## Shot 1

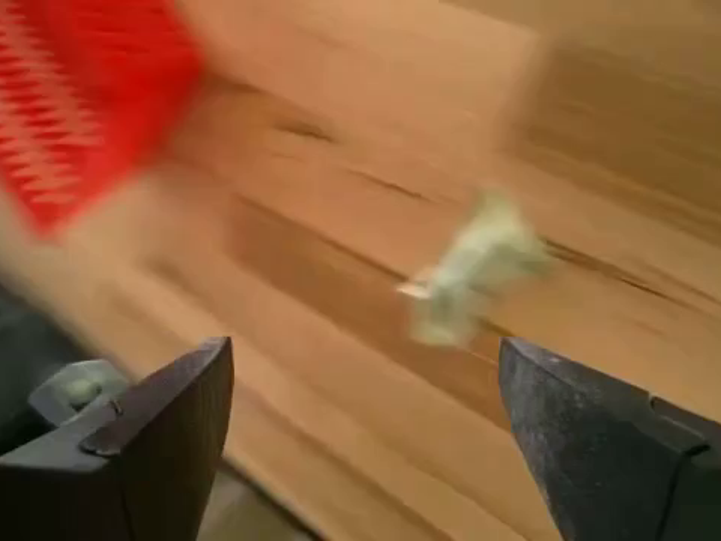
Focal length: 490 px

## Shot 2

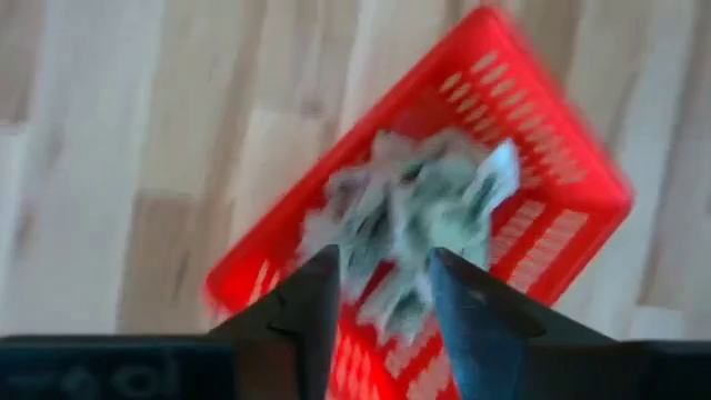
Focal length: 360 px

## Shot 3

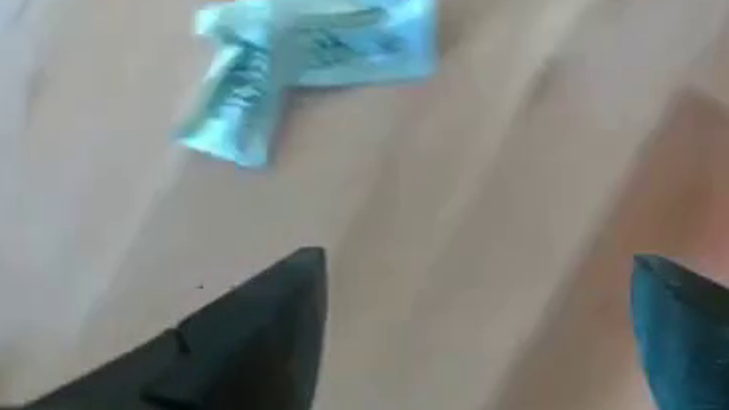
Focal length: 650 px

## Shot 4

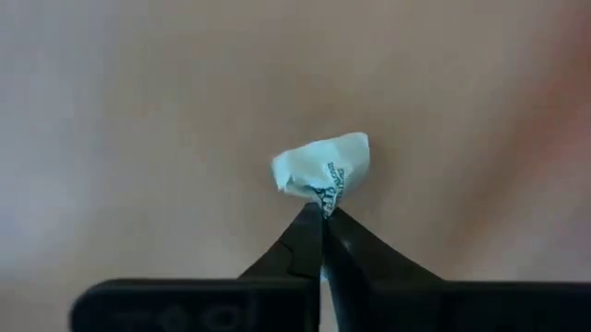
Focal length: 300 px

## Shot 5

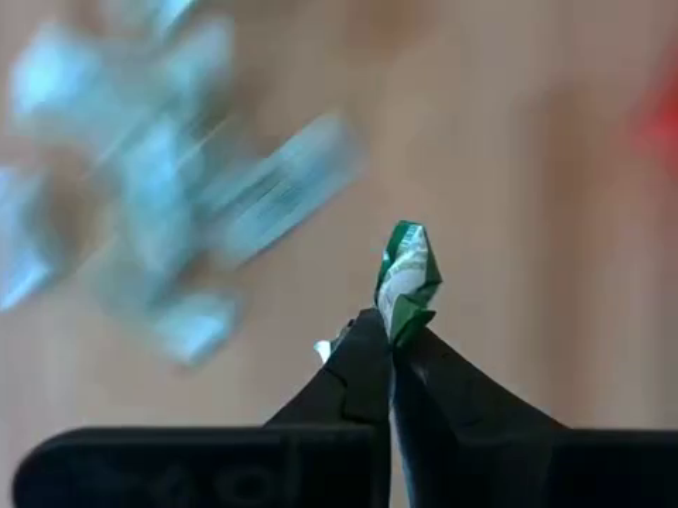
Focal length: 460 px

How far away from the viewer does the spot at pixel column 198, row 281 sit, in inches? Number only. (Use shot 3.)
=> 9.1
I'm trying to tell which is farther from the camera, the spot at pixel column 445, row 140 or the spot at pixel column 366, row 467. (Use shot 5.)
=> spot at pixel column 445, row 140
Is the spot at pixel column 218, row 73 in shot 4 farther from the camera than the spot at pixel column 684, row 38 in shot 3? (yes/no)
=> No.
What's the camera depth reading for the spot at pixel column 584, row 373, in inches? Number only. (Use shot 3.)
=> 8.8
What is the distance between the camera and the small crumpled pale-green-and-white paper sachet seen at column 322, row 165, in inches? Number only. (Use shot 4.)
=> 4.0
